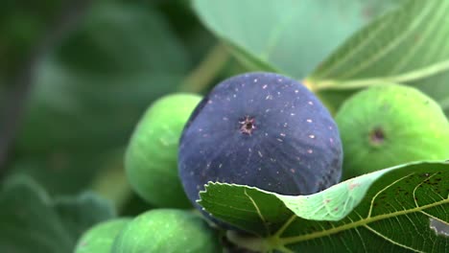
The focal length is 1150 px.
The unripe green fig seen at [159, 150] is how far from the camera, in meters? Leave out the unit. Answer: 0.356
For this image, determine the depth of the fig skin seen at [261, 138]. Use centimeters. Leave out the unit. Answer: 31.5
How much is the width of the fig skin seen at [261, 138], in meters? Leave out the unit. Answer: 0.043
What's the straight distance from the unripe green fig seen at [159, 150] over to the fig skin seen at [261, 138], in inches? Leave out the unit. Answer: 2.0
